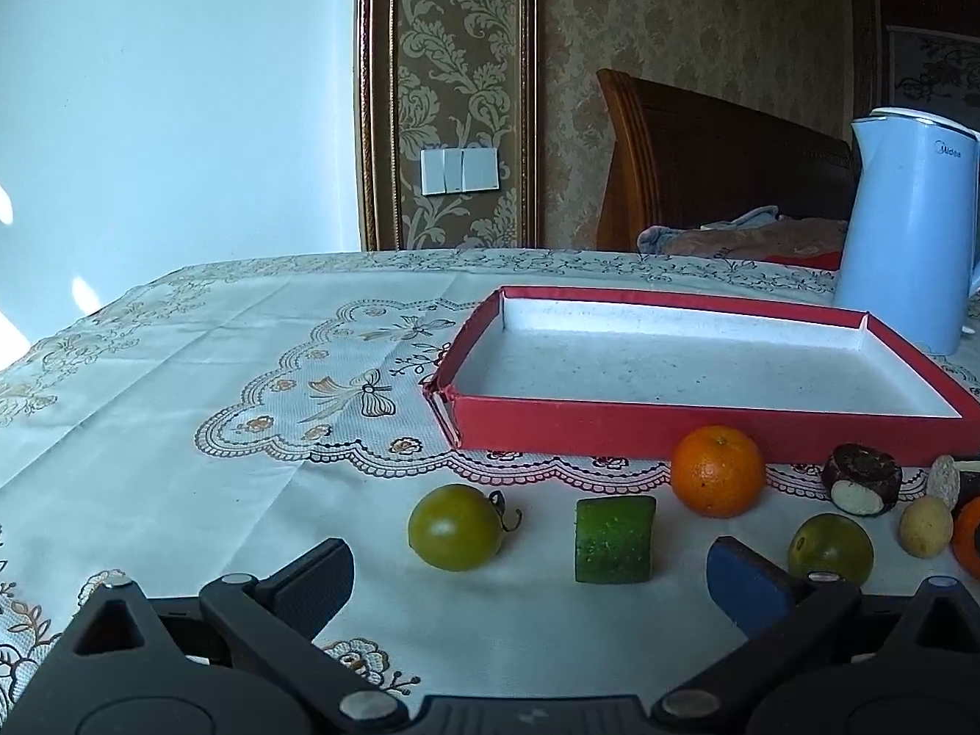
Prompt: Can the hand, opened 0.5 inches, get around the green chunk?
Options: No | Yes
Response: No

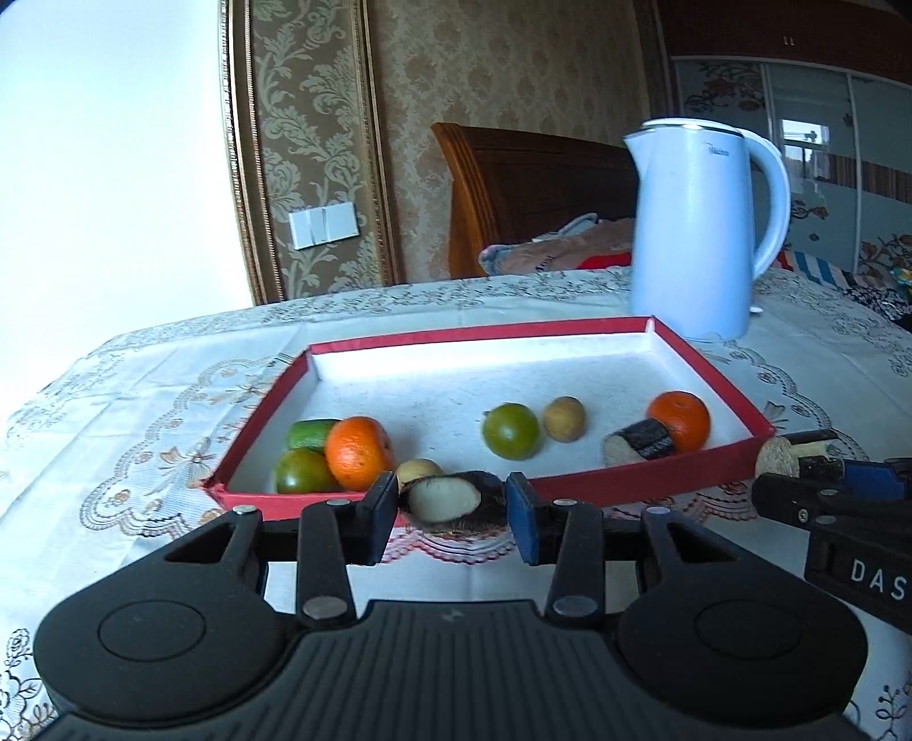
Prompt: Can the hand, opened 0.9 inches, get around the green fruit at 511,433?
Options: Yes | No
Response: No

